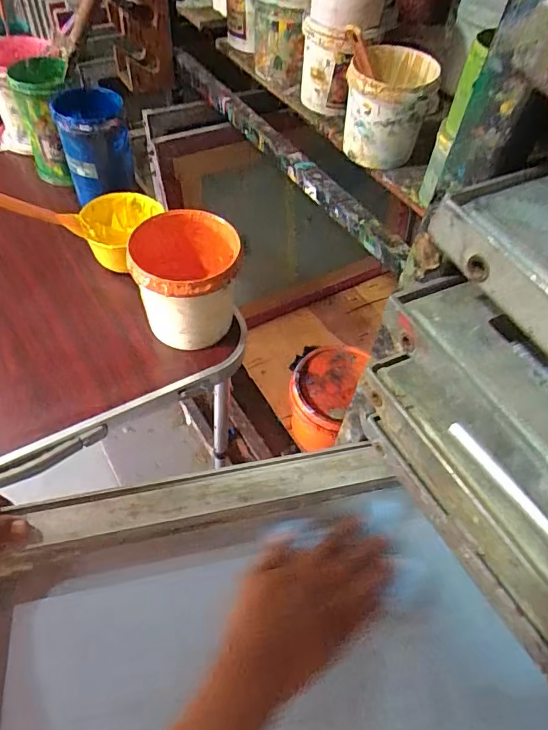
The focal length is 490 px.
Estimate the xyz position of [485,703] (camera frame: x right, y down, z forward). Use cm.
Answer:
(16.5, 26.3, 37.7)

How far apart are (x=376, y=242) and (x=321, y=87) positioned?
0.31 meters

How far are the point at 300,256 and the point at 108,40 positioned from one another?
0.67 metres

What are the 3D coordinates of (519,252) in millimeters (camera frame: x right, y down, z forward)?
(102, -47, 202)

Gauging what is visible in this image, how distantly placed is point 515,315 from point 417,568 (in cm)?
29.7

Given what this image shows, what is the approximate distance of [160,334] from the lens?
0.60 m

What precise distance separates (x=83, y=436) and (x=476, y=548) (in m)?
0.41

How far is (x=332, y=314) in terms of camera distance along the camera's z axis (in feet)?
4.70

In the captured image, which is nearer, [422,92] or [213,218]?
[213,218]

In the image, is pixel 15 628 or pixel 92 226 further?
pixel 92 226

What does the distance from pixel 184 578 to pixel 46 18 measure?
1.51 m

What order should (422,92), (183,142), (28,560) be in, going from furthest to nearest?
(183,142) → (422,92) → (28,560)

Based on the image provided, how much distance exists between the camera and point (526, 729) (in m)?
0.37

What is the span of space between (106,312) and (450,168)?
1.590 ft

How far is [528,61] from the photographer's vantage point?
0.600ft

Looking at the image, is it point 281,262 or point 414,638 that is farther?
point 281,262

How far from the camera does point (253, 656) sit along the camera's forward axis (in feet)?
1.15

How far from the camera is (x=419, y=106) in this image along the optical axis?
25.61 inches

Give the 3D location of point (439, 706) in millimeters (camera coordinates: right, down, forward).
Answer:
(127, 262, 372)

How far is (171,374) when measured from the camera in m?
0.58

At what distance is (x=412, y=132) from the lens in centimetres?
68.2

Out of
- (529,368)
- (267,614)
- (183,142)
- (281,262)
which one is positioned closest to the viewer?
(529,368)

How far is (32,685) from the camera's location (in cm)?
37.2
